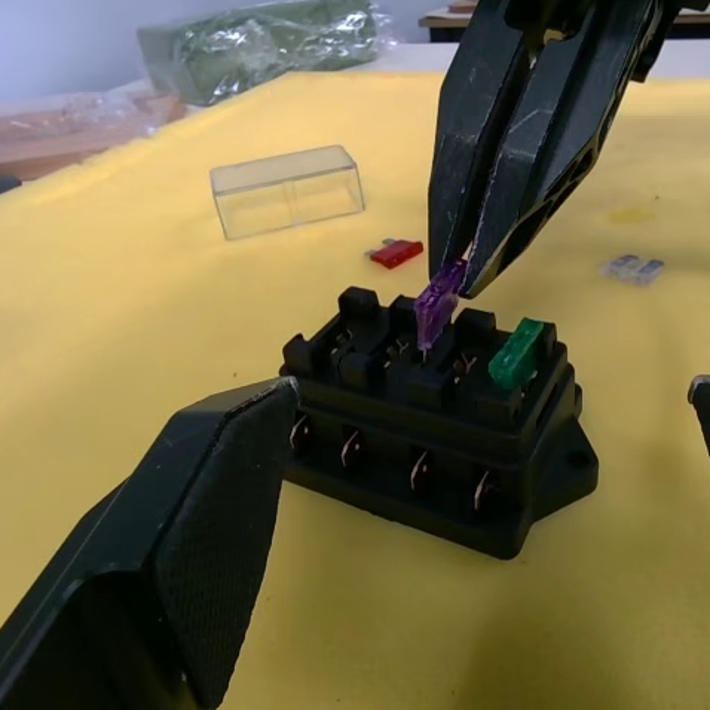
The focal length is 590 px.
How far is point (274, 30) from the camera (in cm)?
58.0
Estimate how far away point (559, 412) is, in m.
0.134
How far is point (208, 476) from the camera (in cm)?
6.7
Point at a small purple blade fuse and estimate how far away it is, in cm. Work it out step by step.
Position in the image: (437, 311)
Endpoints: (417, 341), (458, 258)
Apparent size = sqrt((458 - 417)^2 + (341 - 258)^2) = 93 px
Physical size ≈ 2.1 cm
Distance = focal length * physical size / apparent size = 590 * 2.1 / 93 = 13.3 cm
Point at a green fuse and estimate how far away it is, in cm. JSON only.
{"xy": [514, 354], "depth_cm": 12.4}
